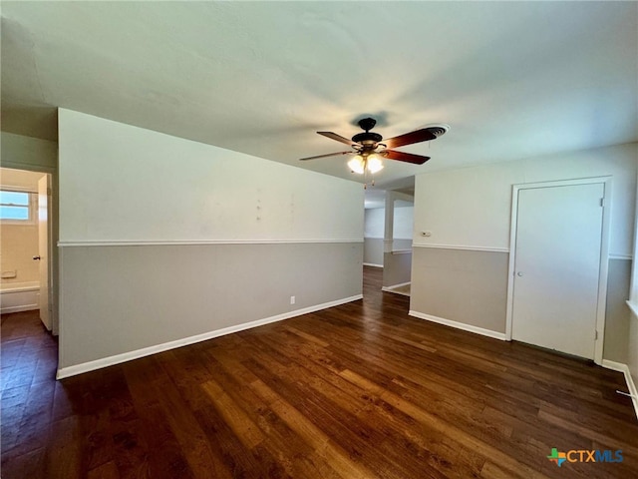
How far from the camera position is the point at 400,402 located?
209 cm

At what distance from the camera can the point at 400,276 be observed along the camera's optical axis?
6602 mm

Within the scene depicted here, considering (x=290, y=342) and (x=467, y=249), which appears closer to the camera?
(x=290, y=342)

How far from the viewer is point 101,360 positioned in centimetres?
251

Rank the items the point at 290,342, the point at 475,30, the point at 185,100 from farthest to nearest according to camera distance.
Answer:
the point at 290,342
the point at 185,100
the point at 475,30

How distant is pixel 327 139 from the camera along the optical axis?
9.07 feet

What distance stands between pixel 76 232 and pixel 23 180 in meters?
3.37

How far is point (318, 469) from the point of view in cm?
149

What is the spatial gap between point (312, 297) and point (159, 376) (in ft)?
8.17

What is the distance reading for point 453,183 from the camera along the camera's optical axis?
12.8 feet

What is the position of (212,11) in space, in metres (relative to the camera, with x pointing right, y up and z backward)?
(-0.51, 1.10, -1.21)

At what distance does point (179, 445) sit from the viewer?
1.64m

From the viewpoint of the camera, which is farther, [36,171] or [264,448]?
[36,171]

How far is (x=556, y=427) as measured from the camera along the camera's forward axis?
1.86 meters

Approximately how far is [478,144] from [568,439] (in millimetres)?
2676

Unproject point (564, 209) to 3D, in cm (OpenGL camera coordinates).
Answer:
(292, 36, -299)

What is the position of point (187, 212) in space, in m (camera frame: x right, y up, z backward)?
(-1.58, 0.33, -3.03)

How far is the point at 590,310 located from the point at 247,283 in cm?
416

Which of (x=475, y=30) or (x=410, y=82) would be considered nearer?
(x=475, y=30)

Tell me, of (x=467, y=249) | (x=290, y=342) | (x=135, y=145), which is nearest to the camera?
(x=135, y=145)

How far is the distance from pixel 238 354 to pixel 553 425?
2835 millimetres

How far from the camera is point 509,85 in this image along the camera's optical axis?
67.4 inches

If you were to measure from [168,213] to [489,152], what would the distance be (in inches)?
153
